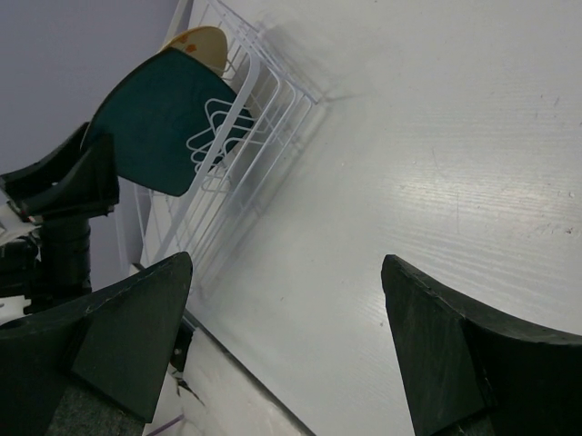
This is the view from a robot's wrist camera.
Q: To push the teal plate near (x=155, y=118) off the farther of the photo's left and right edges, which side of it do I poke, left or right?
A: left
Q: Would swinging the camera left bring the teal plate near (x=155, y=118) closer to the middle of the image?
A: yes
